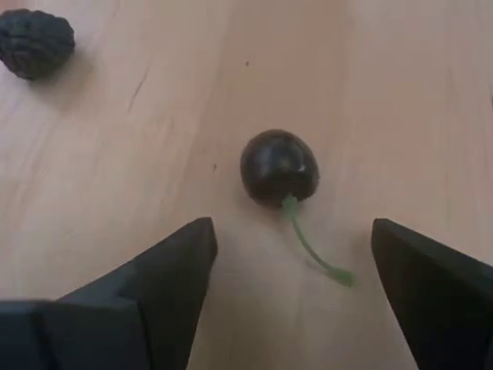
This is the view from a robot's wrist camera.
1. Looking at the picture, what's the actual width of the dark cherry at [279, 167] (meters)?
0.023 m.
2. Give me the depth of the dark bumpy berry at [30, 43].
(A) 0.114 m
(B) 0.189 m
(A) 0.114 m
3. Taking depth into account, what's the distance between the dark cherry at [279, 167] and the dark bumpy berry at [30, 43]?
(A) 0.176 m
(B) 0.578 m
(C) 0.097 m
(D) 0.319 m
(C) 0.097 m
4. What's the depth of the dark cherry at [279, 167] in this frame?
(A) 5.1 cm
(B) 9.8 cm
(B) 9.8 cm
